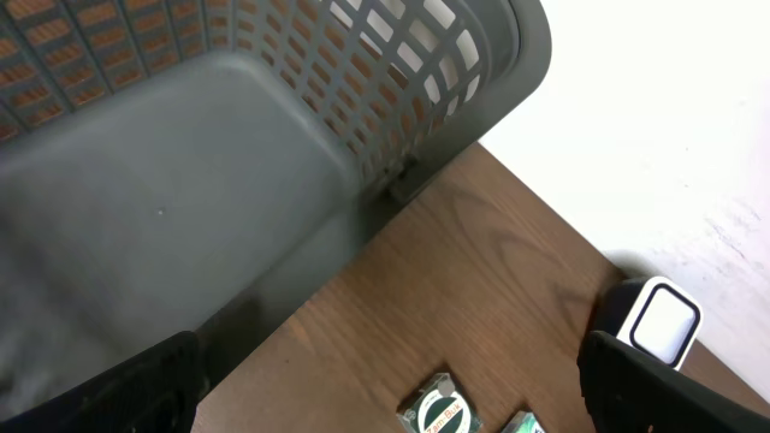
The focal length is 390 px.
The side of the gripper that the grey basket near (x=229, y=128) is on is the left.
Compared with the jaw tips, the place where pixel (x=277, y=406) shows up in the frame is lower.
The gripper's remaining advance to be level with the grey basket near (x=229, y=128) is 0.319 m.
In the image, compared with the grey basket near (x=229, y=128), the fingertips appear lower.
